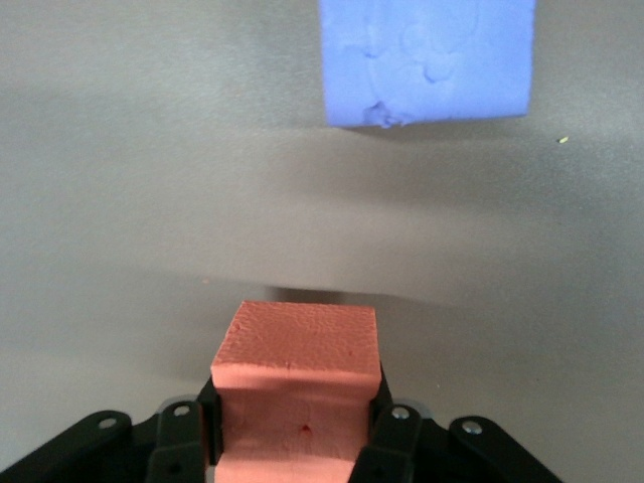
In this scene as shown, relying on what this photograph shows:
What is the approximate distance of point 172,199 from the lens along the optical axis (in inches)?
7.73

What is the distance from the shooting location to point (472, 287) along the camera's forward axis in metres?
0.195

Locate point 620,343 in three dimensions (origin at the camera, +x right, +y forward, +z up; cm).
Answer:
(15.0, 19.7, -5.0)

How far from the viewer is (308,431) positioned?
13.2 cm

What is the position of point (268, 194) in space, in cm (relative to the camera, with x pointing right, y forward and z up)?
(-2.8, 19.1, 2.5)

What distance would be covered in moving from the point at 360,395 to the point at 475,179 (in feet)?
0.368

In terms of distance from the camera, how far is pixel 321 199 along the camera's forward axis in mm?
190

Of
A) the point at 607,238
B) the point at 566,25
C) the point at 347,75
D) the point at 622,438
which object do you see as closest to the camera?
the point at 347,75

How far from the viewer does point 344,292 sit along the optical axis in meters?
0.202

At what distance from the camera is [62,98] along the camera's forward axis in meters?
0.186

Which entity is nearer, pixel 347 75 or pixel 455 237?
pixel 347 75

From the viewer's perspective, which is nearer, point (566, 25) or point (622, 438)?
point (566, 25)

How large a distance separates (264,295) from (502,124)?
142 millimetres

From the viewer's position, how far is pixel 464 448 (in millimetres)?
101

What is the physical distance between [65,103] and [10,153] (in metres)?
0.042

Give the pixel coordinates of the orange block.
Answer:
[296, 382]

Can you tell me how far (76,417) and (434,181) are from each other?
10.08 inches

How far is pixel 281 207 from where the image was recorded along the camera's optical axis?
0.193 m
